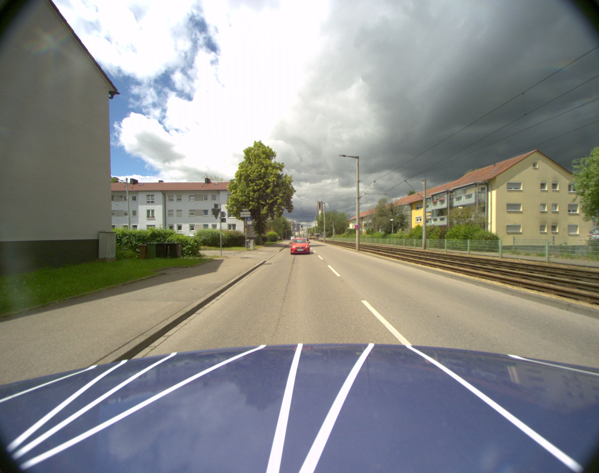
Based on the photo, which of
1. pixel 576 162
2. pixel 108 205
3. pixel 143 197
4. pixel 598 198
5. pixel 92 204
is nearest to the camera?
pixel 92 204

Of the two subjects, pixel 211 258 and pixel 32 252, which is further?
pixel 211 258

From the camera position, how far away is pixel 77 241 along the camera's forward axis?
9.52 meters

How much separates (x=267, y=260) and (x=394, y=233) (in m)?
27.2

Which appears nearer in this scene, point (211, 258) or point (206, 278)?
point (206, 278)

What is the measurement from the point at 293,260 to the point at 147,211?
34.4 meters

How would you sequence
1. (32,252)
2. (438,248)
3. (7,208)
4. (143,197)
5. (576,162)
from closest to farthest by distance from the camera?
(7,208) < (32,252) < (576,162) < (438,248) < (143,197)

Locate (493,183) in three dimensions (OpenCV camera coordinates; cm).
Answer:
(2398, -679, 2609)

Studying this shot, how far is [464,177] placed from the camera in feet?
115

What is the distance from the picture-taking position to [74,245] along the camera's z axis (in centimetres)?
939

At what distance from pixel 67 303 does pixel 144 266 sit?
18.0 feet

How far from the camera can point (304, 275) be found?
8.98 metres

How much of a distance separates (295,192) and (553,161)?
108 feet

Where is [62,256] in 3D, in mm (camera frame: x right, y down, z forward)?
(-10126, 736, 8934)

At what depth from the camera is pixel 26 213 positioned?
7790 mm

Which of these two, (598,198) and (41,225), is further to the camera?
(598,198)

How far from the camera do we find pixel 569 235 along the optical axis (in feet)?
86.5

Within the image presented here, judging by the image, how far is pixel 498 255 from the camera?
15.7m

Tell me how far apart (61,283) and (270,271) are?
706 cm

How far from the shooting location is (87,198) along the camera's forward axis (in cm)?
998

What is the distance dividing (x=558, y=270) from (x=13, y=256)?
22.4 meters

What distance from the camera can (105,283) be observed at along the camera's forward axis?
6.40 meters

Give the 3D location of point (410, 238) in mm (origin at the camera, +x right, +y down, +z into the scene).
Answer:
(14901, -29, 28490)
